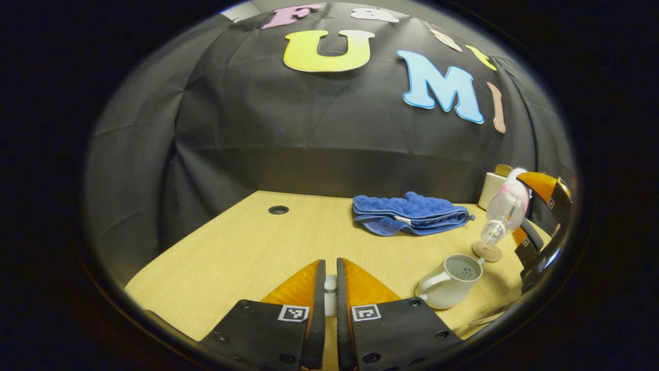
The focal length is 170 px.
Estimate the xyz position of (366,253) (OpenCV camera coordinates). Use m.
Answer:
(0.069, 0.135, 0.280)

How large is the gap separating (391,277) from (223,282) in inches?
9.93

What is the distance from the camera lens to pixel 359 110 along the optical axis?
1.520ft

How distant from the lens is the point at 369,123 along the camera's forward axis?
47.3 centimetres

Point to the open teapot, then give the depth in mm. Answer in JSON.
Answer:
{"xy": [450, 280], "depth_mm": 121}

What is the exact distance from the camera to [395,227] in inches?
13.66

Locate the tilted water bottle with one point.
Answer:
[506, 208]

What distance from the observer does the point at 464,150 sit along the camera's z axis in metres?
0.460

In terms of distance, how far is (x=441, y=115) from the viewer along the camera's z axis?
43.6 cm

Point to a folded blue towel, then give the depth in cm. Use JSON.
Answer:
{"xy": [409, 214], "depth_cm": 39.0}

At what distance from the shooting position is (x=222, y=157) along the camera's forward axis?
51.7 centimetres

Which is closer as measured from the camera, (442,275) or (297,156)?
(442,275)

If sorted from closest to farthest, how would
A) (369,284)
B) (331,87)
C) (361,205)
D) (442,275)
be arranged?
(369,284) → (442,275) → (361,205) → (331,87)

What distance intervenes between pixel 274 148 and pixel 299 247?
378 mm

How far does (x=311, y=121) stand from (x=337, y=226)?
365mm

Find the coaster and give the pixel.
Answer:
[487, 252]

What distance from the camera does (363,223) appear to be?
377 mm

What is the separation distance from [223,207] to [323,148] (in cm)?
48.1

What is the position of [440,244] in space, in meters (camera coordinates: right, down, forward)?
(0.254, 0.142, 0.295)

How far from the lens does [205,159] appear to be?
502 millimetres

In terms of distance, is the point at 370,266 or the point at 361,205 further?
the point at 361,205
